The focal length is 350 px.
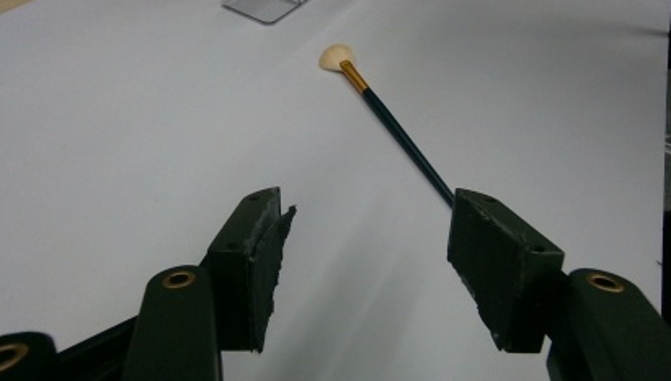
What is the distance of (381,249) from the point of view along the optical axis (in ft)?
0.615

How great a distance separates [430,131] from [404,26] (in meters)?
0.127

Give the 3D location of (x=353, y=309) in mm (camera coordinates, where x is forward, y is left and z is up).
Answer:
(168, -9, -57)

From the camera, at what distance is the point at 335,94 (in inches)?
10.08

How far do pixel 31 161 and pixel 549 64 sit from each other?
0.379 m

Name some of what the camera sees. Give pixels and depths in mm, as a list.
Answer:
- brush (399, 131): 230 mm

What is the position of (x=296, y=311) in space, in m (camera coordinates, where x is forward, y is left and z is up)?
(0.167, 0.018, -0.057)

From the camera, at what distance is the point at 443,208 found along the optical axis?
0.669 feet

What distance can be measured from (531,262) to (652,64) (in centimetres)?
34.7

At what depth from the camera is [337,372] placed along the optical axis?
152 millimetres

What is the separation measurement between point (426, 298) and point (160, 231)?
14.2cm

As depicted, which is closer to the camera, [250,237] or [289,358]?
[250,237]

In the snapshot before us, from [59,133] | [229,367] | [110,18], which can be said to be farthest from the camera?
[110,18]

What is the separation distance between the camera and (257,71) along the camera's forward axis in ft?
0.876

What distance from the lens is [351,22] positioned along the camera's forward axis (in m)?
0.312

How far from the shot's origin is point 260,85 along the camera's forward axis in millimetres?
258

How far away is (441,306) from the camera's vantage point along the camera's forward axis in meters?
0.171

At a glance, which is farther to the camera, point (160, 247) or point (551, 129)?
point (551, 129)
